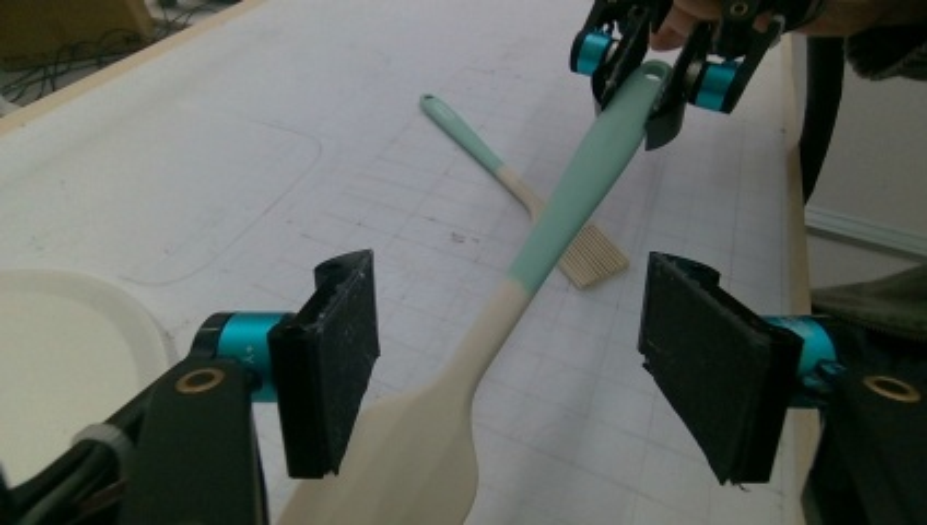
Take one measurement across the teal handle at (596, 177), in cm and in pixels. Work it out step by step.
Physical span: about 1.5 cm
Edges: (572, 160), (610, 187)
Span in the image = sqrt((610 - 572)^2 + (187 - 160)^2) = 47 px
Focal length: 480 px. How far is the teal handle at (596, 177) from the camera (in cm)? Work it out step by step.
Distance from the camera = focal length * physical span / span in the image = 480 * 1.5 / 47 = 15.3 cm
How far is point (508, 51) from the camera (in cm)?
41.1
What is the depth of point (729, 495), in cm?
16.6
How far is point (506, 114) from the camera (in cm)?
34.1
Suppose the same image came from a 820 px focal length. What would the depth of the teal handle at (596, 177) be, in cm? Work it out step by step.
Distance from the camera = focal length * physical span / span in the image = 820 * 1.5 / 47 = 26.2 cm
